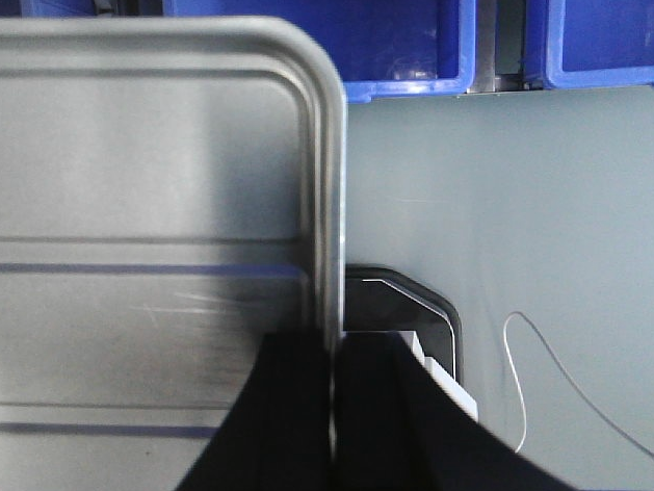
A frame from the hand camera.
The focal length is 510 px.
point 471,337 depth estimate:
125.3 cm
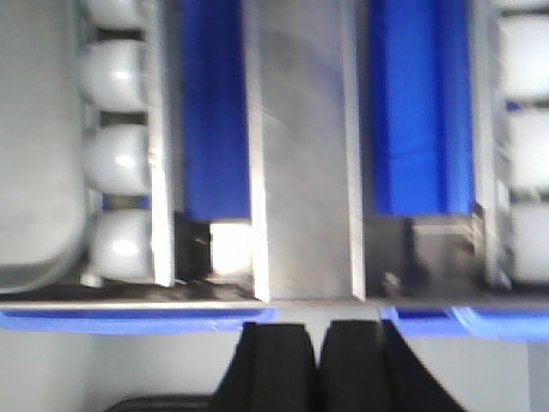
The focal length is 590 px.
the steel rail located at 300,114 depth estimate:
22.3 cm
